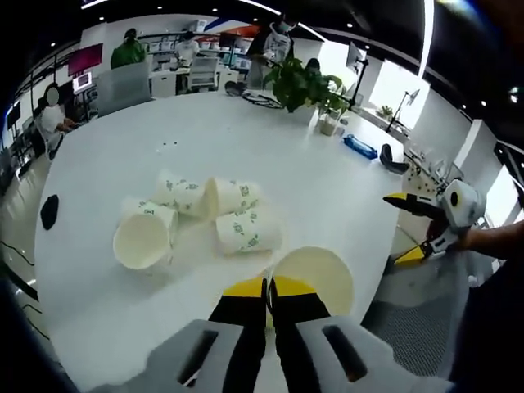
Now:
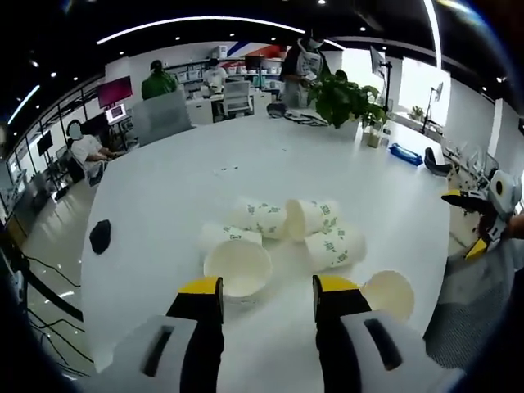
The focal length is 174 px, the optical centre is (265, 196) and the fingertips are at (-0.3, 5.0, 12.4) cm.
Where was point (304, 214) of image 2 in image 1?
[218, 193]
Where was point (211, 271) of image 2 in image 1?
[118, 243]
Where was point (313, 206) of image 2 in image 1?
[232, 186]
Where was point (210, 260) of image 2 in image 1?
[119, 233]
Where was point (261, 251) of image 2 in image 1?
[163, 227]
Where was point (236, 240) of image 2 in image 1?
[146, 214]
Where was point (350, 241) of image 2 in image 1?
[261, 225]
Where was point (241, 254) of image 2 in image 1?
[146, 228]
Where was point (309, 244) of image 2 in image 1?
[218, 224]
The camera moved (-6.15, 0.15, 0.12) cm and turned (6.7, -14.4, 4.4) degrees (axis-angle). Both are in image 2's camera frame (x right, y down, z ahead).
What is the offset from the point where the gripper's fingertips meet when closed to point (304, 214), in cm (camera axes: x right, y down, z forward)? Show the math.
Match in image 1: (218, 193)
Lens distortion: small
Corrected for the turn = (218, 193) rotated by (-6.7, 14.4, -4.4) degrees = (263, 215)
Parallax in x = 263 − 304 = -41 px
Pixels from centre = 263 − 265 = -2 px
Depth = (focal length × move right − pixels from centre × move ahead) / parallax = (174 × (-6.15) − (-2) × 0.12) / (-41) = (-1070.1 − (-0.24)) / (-41) = -1069.86 / (-41) = 26.1 cm
Right of the camera ≈ 5.9 cm
Down from the camera ≈ 2.9 cm
From the fingertips = (right, down, depth) − fingertips = (5.9, 2.9, 26.1) − (-0.3, 5.0, 12.4) = (6.2, -2.1, 13.7) cm
Is that point where the fingertips would close? no
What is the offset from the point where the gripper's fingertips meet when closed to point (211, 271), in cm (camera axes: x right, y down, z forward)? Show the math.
Match in image 1: (118, 243)
Lens distortion: too large to triangulate
Depth by eye ≈ 16.9 cm
Right of the camera ≈ -5.9 cm
Down from the camera ≈ 8.1 cm
From the fingertips = (right, down, depth) − fingertips = (-5.9, 8.1, 16.9) − (-0.3, 5.0, 12.4) = (-5.6, 3.1, 4.5) cm
Is that point where the fingertips would close? no
